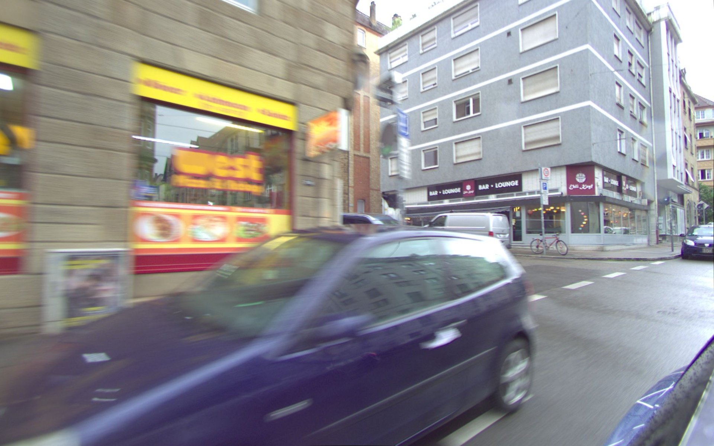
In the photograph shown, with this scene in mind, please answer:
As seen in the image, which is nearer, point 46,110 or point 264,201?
point 46,110

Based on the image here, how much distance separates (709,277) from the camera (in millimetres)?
10105

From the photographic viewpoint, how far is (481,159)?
22.9 metres

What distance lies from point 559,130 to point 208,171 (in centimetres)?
1932

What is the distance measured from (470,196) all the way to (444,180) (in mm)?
2228

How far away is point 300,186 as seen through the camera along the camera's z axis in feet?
23.5

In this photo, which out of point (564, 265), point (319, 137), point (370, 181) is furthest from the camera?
point (370, 181)

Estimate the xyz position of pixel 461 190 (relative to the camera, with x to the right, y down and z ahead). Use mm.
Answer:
(7140, -1765, 24191)

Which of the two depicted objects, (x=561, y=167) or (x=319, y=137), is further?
(x=561, y=167)

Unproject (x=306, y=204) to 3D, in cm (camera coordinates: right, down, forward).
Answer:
(-89, -27, 721)

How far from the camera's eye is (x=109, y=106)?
521 centimetres

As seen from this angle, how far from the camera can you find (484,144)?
74.7ft

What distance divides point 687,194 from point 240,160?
43.5 meters

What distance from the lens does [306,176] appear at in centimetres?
725

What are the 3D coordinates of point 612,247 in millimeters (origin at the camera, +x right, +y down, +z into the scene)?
(13532, 1424, 19213)

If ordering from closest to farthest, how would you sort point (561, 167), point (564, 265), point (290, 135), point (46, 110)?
point (46, 110) < point (290, 135) < point (564, 265) < point (561, 167)

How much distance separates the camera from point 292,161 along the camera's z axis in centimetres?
730

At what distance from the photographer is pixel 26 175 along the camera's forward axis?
185 inches

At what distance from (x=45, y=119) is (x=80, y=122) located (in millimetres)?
359

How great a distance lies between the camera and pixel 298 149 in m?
7.24

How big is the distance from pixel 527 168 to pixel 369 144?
57.2ft

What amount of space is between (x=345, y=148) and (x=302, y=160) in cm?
118
